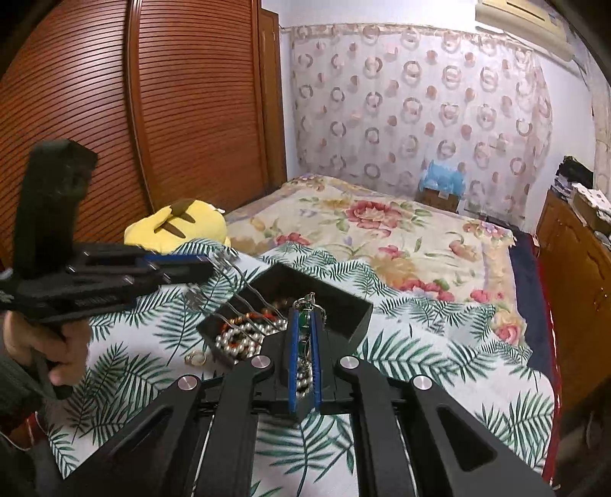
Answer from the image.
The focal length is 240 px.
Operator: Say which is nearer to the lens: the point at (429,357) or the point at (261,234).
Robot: It looks like the point at (429,357) is nearer.
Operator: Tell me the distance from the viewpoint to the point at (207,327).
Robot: 21.9 cm.
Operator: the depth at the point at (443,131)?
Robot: It's about 141.6 cm away.
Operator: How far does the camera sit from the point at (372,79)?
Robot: Approximately 144.7 cm.
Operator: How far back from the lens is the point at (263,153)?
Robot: Depth: 125.6 cm.
